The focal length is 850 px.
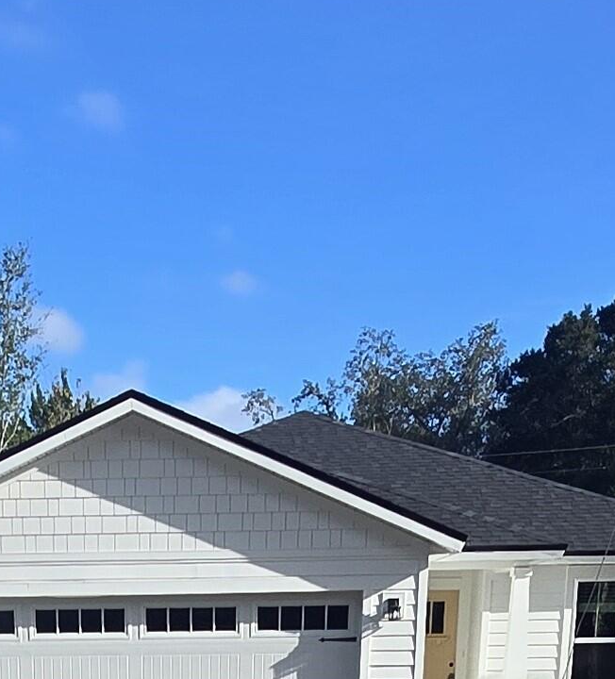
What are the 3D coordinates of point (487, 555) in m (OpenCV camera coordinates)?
(1.93, 2.33, 9.25)

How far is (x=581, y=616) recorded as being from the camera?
34.2 feet

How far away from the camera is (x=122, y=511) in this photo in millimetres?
8617

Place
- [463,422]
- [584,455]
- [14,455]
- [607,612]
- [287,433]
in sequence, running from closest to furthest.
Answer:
[14,455] < [607,612] < [287,433] < [584,455] < [463,422]

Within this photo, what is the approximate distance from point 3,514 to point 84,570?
100cm

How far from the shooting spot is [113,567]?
8570 mm

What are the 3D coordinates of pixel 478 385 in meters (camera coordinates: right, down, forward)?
(8.30, 2.23, 41.53)

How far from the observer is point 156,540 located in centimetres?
861

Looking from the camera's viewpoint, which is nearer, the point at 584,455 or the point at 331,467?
the point at 331,467

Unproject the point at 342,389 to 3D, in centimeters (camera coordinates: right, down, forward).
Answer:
(172, 242, 4163)

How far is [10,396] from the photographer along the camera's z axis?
20952 mm

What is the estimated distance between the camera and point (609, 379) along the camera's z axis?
34.8 meters

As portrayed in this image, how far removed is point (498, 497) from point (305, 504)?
12.0 ft

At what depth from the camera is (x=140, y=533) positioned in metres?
8.61

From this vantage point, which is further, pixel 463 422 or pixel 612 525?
pixel 463 422

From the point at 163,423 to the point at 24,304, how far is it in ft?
46.1

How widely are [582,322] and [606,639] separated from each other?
90.3ft

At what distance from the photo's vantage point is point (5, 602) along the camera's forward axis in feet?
28.4

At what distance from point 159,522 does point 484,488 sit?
488 cm

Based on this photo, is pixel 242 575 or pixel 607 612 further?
pixel 607 612

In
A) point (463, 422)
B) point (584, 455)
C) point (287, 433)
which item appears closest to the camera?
point (287, 433)

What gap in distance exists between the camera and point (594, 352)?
35.9 metres

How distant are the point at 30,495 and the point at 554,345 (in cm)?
3137
